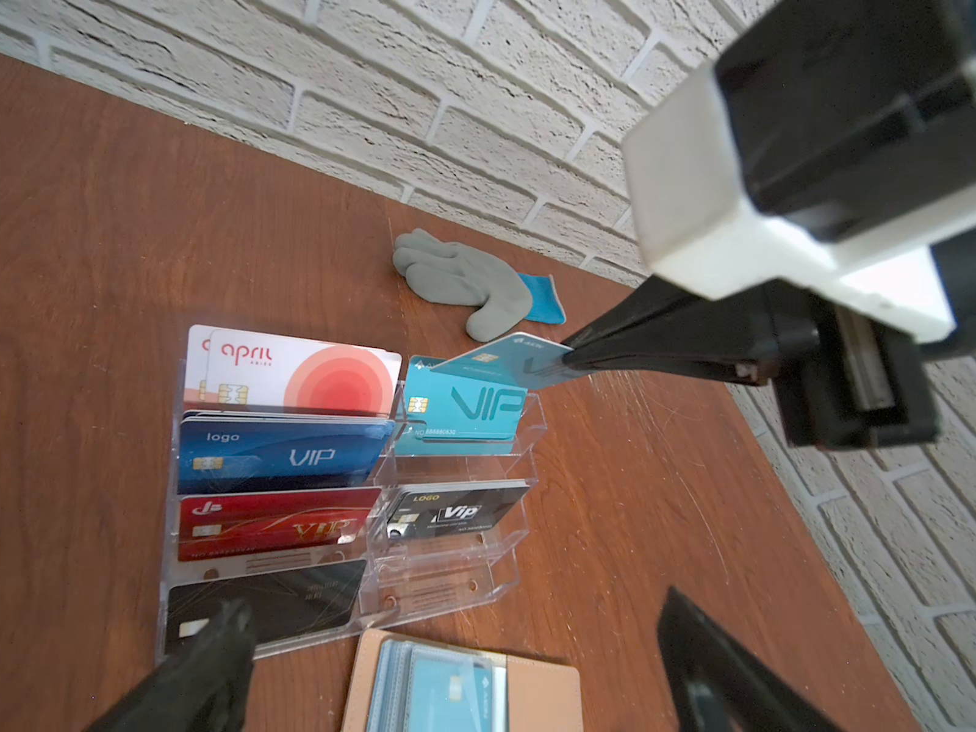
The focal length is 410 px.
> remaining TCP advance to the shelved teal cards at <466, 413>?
I'd say 15.4 centimetres.
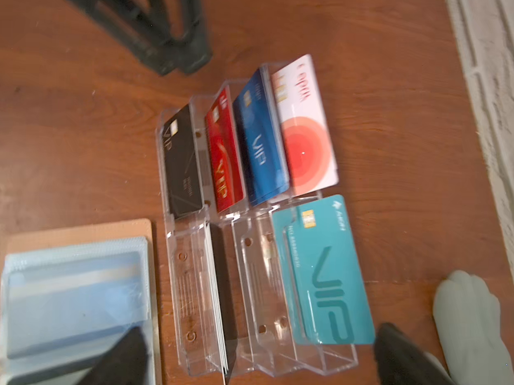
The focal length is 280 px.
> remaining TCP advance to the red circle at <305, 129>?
I'd say 13.4 centimetres.
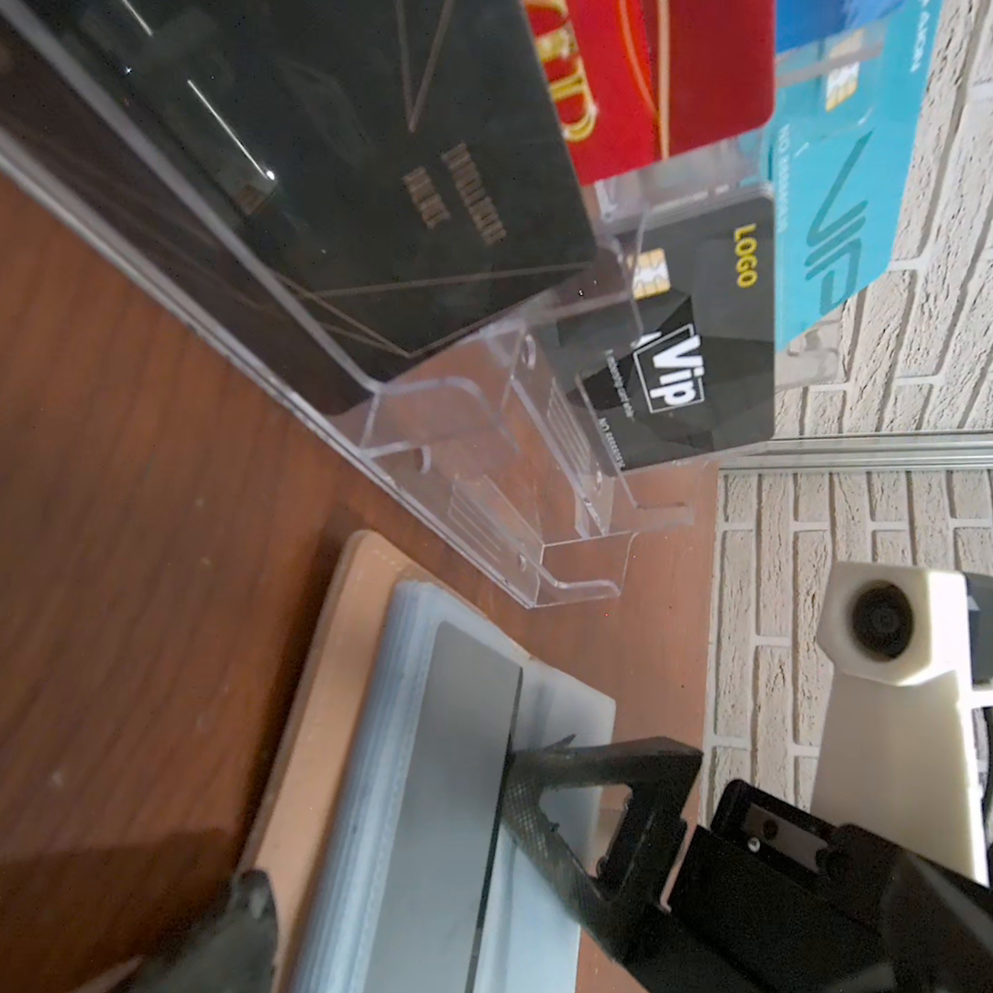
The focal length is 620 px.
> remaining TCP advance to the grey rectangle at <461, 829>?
I'd say 3.6 centimetres.
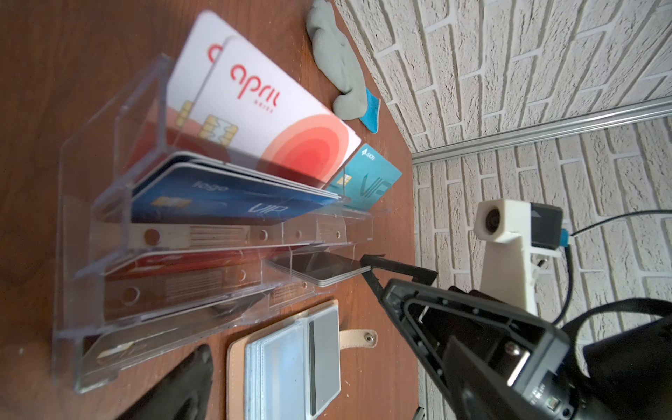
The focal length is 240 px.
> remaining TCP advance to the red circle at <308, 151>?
I'd say 5.6 centimetres.
